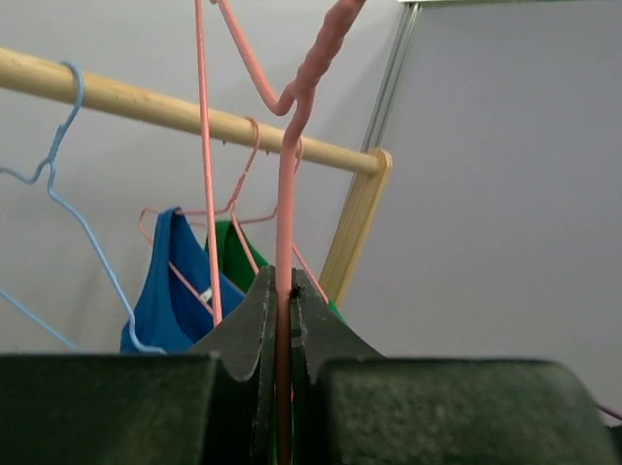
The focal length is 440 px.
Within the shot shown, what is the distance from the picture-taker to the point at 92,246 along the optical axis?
68.6 cm

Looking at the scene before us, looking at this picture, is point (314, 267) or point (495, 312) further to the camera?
point (314, 267)

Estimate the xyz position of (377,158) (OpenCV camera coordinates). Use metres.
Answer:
(0.094, -0.105, 0.626)

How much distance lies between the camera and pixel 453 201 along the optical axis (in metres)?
0.93

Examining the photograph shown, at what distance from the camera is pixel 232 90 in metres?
0.77

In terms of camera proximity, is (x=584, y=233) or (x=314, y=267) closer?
(x=584, y=233)

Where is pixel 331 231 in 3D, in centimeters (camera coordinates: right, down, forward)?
(4.9, -0.2, 109.2)

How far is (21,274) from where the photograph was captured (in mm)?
627

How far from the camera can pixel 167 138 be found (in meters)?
0.71

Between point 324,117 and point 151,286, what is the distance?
22.05 inches

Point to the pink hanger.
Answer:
(290, 176)

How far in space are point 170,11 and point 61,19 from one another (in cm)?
15.9

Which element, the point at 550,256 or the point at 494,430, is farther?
the point at 550,256

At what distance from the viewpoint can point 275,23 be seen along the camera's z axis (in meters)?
0.79

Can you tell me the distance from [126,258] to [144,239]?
0.143 feet

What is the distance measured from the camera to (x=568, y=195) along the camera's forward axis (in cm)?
78.1

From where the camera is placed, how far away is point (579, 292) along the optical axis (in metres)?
0.76

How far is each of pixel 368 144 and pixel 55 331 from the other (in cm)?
76.3
